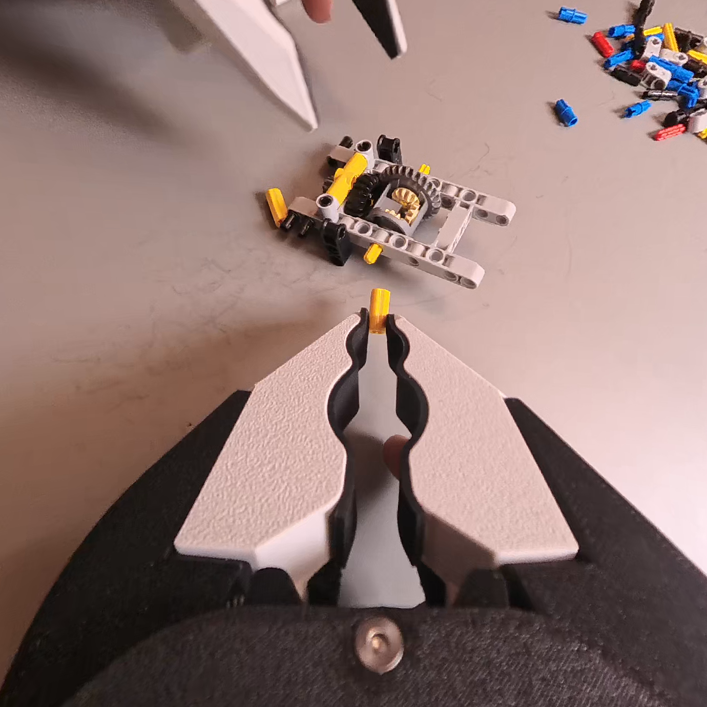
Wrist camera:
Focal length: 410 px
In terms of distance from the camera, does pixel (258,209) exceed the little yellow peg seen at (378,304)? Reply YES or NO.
YES
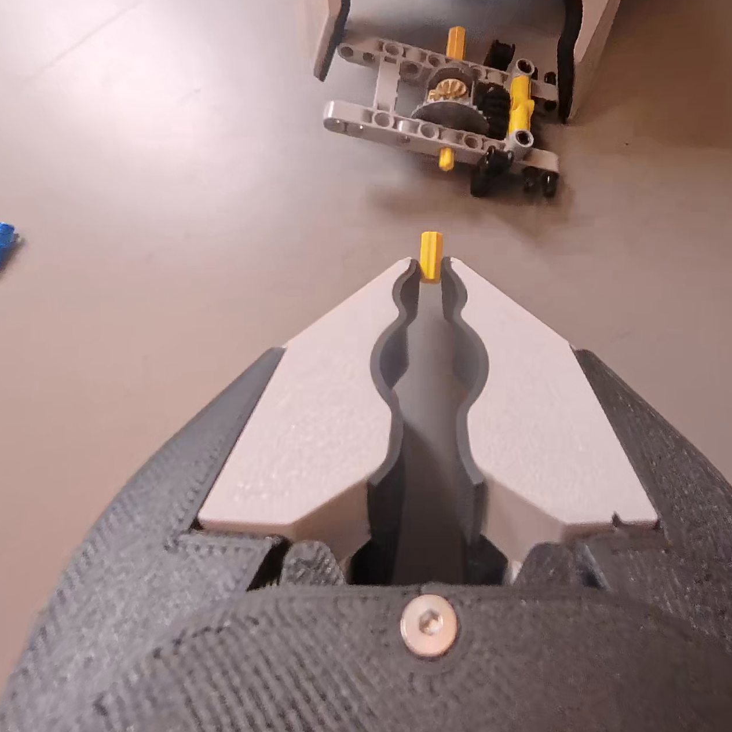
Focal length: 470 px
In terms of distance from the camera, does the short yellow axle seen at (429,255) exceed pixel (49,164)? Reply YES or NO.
NO
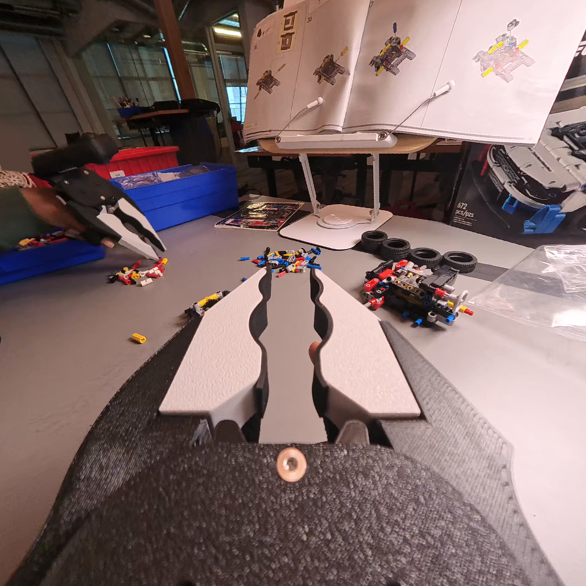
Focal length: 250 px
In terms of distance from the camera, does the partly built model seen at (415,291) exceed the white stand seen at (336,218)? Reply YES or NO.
NO
